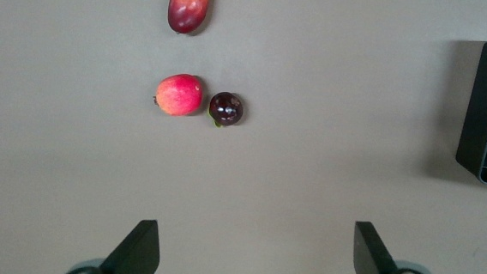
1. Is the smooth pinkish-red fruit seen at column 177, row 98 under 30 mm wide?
no
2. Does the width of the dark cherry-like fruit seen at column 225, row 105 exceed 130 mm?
no
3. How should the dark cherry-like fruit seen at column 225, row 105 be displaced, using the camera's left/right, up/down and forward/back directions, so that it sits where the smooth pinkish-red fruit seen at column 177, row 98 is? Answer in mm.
80 mm left, 11 mm up, 12 mm back
